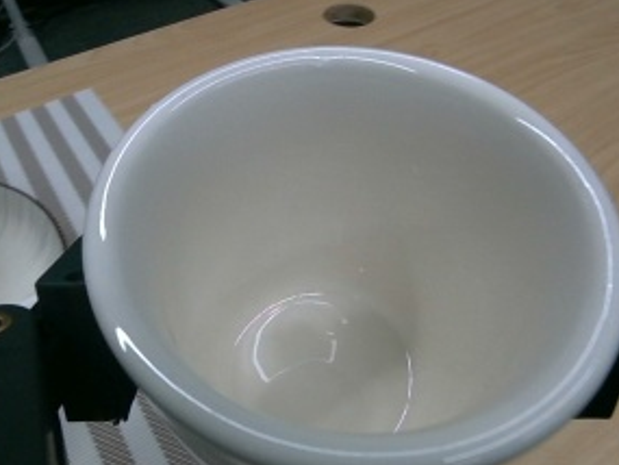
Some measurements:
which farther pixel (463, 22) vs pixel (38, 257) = pixel (463, 22)
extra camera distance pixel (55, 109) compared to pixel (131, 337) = 289 millimeters
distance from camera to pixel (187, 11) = 1859 millimeters
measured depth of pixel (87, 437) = 195 millimeters
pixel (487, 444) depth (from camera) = 56 millimeters
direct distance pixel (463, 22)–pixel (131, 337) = 466 millimeters
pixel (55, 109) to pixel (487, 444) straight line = 383 millimeters
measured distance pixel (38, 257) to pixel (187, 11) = 1875 millimeters
